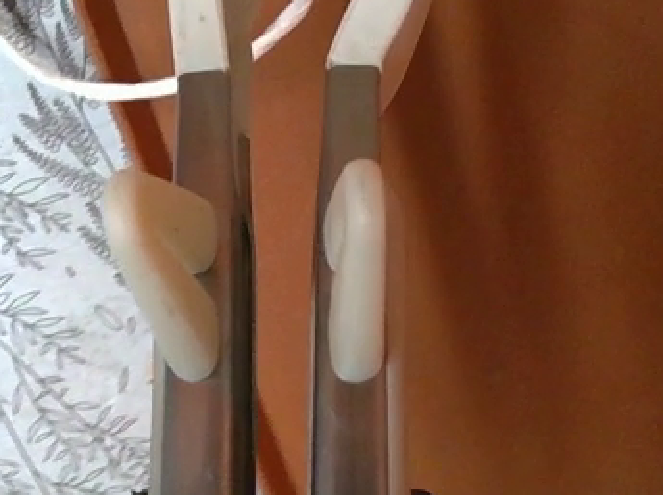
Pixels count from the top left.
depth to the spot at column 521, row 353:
23 centimeters
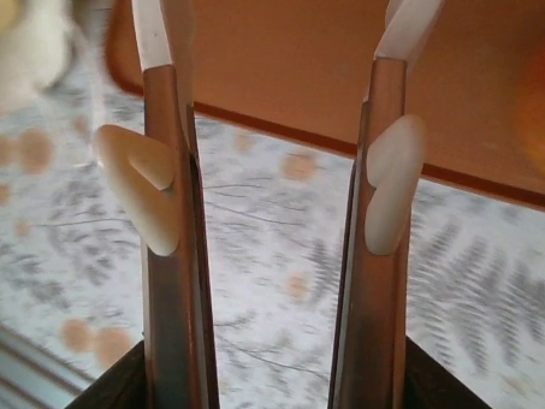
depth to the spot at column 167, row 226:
8 centimeters
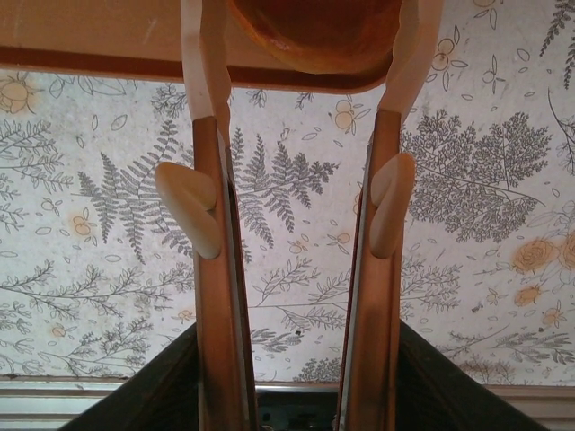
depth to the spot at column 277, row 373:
29 centimeters
